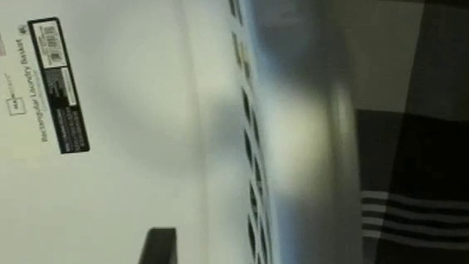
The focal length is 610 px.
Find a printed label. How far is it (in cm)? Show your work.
Location: (58, 87)
Edge pixels: (20, 24), (51, 137)
Apparent size = √((51 − 20)² + (137 − 24)²) = 117 px
Actual size ≈ 8.4 cm
Depth = focal length × actual size ÷ apparent size = 610 × 8.4 ÷ 117 = 43.8 cm
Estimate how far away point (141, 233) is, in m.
0.473
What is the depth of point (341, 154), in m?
0.185
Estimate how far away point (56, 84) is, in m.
0.439
